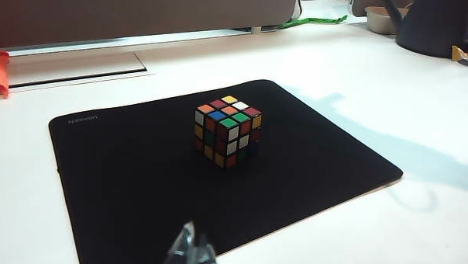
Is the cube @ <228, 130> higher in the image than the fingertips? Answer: Yes.
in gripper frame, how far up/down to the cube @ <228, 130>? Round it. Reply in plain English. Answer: For the arm to point straight at the cube @ <228, 130>, its up/down shift in gripper coordinates is 13 cm down.
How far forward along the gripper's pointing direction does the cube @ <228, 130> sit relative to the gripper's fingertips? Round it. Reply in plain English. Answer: Measured along the approach axis, the fingertips are short of the cube @ <228, 130> by 26 cm.
